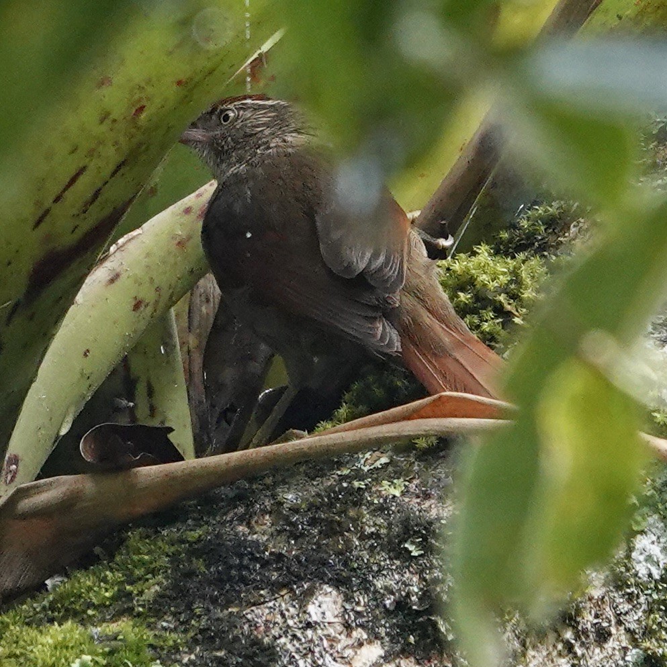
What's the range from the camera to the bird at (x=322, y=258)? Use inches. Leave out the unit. 17.8
